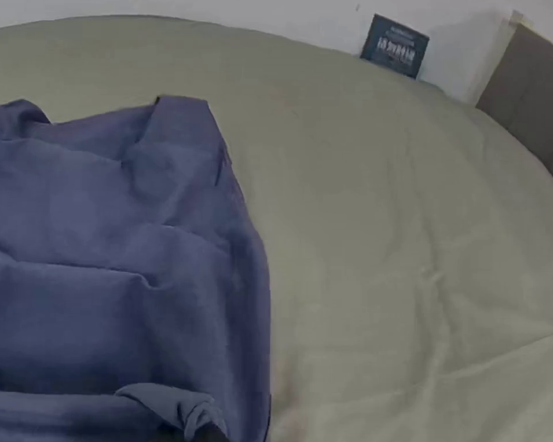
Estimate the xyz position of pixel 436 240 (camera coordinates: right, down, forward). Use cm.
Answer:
(15.3, 1.3, 29.6)

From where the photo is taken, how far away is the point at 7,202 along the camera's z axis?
176 millimetres

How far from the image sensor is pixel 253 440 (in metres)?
0.14

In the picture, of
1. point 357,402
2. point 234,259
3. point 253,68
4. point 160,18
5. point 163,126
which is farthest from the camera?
point 160,18

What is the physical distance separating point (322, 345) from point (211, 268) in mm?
83

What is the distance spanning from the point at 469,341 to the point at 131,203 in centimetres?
27.8

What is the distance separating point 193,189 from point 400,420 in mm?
208

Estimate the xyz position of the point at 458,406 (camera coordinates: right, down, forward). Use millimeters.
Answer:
(138, 120, 189)

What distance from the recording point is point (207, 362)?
15.3 cm

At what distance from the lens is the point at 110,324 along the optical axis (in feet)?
0.50

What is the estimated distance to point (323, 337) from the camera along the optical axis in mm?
194

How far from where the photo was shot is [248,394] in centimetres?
15.4

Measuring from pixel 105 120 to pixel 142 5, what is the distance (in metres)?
0.63

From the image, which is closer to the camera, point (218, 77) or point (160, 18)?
point (218, 77)

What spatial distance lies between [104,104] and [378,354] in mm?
343

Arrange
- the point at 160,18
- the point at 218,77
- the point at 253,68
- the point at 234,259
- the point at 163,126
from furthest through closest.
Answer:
1. the point at 160,18
2. the point at 253,68
3. the point at 218,77
4. the point at 163,126
5. the point at 234,259

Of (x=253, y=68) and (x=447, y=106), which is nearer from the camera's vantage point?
(x=253, y=68)

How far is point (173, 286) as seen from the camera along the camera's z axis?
0.569 ft

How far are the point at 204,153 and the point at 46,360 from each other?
0.609 ft

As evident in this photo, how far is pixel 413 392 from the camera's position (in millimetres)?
187

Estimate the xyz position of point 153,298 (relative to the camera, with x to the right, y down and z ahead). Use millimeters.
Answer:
(-66, 42, 166)

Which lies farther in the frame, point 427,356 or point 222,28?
point 222,28

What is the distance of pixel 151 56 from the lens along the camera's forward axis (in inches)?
17.44
